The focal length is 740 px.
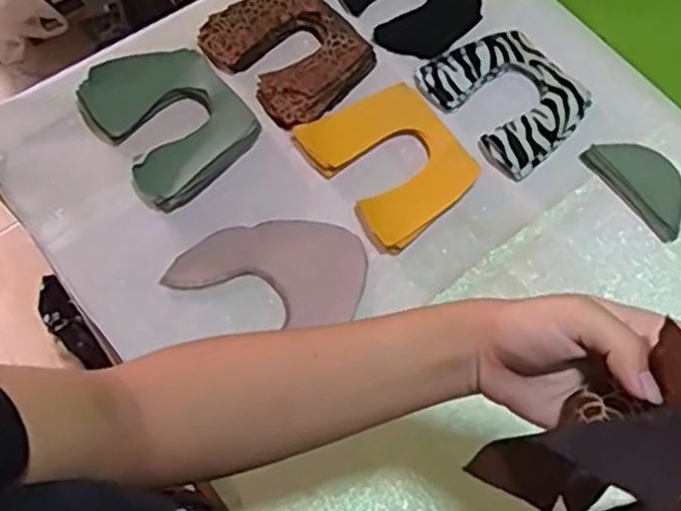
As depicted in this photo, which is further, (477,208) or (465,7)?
(465,7)

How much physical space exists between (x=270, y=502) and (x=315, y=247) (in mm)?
229

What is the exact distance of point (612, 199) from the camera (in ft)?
2.33

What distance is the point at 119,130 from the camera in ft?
2.37

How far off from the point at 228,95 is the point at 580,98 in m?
0.36

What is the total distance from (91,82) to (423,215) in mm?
343

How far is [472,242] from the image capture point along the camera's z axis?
0.71 metres

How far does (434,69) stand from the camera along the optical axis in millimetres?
759

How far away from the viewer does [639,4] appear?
0.75 metres

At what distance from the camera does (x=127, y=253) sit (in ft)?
2.28

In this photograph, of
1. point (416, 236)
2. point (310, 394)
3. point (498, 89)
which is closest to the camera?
point (310, 394)

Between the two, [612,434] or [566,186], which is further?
[566,186]

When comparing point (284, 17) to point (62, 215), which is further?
point (284, 17)

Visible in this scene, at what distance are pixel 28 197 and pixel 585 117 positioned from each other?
0.56 meters

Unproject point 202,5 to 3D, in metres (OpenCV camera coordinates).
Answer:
(-0.149, -0.272, 0.803)

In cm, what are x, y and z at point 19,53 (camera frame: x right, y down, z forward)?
(-74.5, -47.1, 173.9)

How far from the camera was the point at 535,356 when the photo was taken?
1.126 feet

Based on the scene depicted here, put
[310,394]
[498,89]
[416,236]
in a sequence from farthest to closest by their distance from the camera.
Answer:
[498,89] → [416,236] → [310,394]

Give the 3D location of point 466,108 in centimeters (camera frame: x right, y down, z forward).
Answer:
(13.3, -15.4, 76.4)

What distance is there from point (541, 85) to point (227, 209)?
351 mm

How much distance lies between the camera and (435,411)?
0.60 meters

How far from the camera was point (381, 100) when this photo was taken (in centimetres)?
73.7
